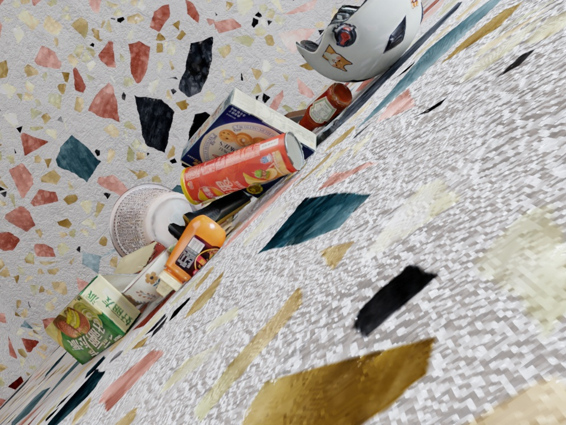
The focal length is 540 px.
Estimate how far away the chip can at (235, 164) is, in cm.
94.6
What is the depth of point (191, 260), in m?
0.863
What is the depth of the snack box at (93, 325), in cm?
108.4
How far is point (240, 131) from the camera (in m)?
0.965
